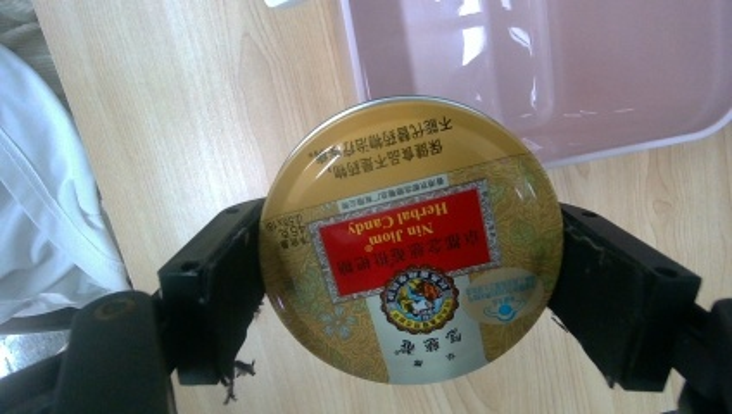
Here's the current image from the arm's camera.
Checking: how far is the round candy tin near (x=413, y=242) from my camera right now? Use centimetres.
8.1 centimetres
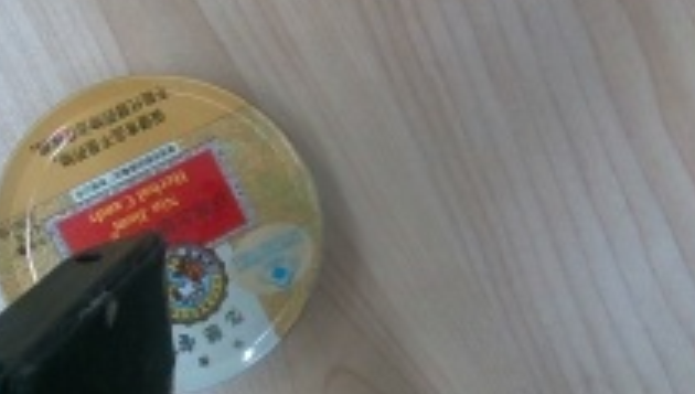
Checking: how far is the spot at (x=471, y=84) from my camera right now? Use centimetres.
19.1 centimetres
